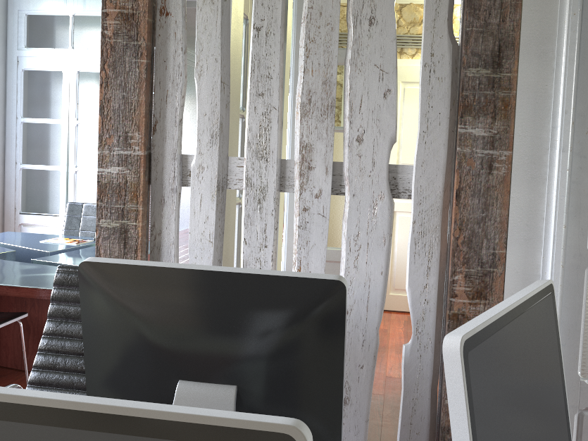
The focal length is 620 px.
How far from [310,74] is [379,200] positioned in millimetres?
505

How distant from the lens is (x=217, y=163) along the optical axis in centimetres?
226

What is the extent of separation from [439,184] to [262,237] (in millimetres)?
653

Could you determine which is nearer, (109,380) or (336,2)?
(109,380)

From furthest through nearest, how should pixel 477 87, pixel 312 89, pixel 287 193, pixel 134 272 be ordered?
pixel 287 193
pixel 312 89
pixel 477 87
pixel 134 272

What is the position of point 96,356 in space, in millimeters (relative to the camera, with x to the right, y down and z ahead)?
(-361, 248, 1172)

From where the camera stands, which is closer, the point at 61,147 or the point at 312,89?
the point at 312,89

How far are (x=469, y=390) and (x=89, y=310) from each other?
0.71 metres

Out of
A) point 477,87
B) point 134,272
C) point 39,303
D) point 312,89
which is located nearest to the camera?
point 134,272

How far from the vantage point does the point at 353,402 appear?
226 centimetres

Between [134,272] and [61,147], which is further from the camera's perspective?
[61,147]

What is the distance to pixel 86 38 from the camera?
6.02m

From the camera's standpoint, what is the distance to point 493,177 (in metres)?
2.05

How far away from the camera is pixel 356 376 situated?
2250 mm

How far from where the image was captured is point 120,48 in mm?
2234

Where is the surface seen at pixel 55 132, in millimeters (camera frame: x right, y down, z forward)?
(-2345, -864, 6173)

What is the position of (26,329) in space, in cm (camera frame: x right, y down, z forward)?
(-163, 66, 391)

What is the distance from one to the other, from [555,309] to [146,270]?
731 millimetres

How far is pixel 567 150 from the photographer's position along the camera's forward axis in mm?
1978

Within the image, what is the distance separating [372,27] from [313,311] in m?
1.35

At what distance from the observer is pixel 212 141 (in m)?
2.25

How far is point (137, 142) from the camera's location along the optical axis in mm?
2260

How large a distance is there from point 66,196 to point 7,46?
1.49 meters
